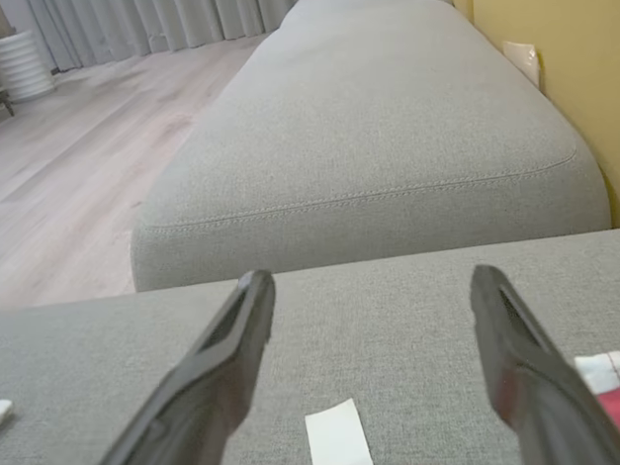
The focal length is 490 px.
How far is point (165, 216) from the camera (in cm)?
55.4
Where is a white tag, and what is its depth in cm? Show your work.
Pixel: (341, 451)
Opposite edges: (312, 461), (371, 457)
Size in the image = √((371 - 312)² + (461 - 457)²) = 59 px
Real size ≈ 2.6 cm
Distance from the camera = focal length × real size / size in the image = 490 × 2.6 / 59 = 21.6 cm
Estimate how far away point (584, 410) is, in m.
0.071
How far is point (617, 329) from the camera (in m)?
0.255
